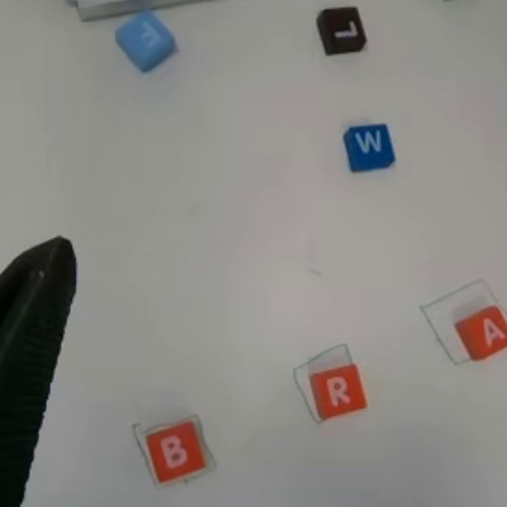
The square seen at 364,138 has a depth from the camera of 17.0 in.
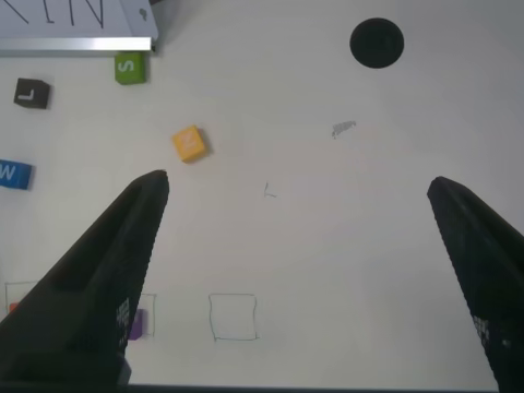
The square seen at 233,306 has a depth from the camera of 14.8 in.
